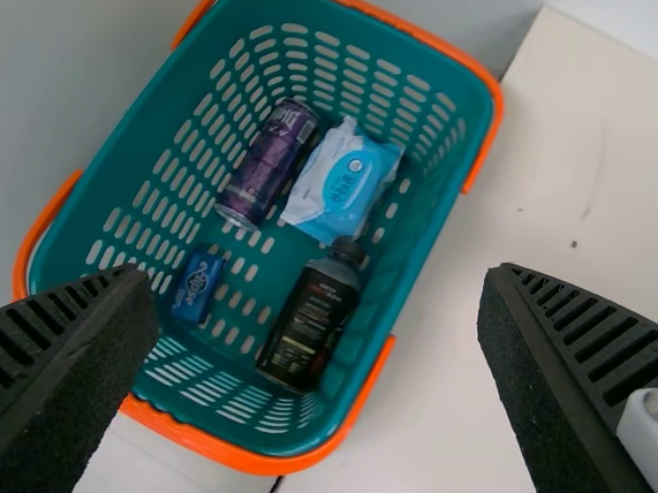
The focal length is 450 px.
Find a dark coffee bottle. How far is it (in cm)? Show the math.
Pixel: (311, 328)
Edge pixels: (281, 383), (352, 241)
Size in pixels = √((352 − 281)² + (383 − 241)²) = 159 px
Real size ≈ 16.1 cm
Depth = focal length × real size ÷ size in pixels = 450 × 16.1 ÷ 159 = 45.6 cm
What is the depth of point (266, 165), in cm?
49.5
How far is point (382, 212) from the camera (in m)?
0.545
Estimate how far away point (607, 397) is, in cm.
7.3
